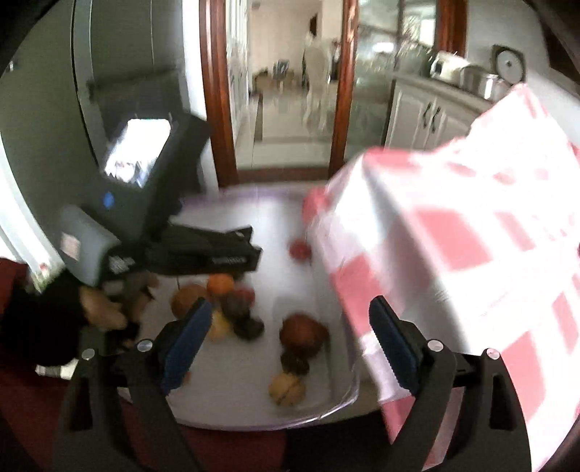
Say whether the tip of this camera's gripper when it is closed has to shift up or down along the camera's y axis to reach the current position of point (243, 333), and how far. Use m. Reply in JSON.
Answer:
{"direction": "down", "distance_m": 0.088}

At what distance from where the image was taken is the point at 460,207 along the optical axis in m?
0.154

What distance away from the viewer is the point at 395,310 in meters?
0.126

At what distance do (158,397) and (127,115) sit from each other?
0.573ft

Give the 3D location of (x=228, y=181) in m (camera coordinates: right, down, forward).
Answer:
(-0.420, -0.394, 1.397)

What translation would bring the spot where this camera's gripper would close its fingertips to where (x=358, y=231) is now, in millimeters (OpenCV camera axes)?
(51, -44, 40)

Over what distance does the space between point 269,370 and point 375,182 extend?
257 millimetres

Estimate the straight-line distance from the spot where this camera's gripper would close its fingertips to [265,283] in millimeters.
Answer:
237

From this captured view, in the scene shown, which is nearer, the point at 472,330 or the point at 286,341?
the point at 472,330

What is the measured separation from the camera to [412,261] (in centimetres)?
12.4

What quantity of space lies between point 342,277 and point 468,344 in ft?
0.336

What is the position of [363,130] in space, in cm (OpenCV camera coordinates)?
(47.7, -73.5, 130.1)

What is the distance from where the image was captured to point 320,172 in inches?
59.47

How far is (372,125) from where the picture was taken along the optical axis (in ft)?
4.176

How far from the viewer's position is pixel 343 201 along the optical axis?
0.616ft

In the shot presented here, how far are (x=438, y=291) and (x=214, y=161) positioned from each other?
1.392m

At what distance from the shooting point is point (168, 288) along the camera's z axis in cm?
32.9

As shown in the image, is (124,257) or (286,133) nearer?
(124,257)

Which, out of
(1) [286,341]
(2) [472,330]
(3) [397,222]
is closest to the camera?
(2) [472,330]

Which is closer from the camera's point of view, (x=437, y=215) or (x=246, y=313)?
(x=437, y=215)

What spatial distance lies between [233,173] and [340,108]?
0.808 meters

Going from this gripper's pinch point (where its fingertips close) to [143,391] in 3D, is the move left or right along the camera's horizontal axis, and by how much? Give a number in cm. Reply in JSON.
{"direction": "left", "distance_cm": 4.6}

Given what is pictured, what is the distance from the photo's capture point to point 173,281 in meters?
0.343

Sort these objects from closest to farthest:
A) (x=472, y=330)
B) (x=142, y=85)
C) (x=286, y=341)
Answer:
1. (x=472, y=330)
2. (x=286, y=341)
3. (x=142, y=85)

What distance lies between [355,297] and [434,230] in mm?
74

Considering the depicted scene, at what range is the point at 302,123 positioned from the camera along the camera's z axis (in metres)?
2.314

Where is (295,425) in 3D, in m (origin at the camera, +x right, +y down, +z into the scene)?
(0.004, 0.155, 0.140)
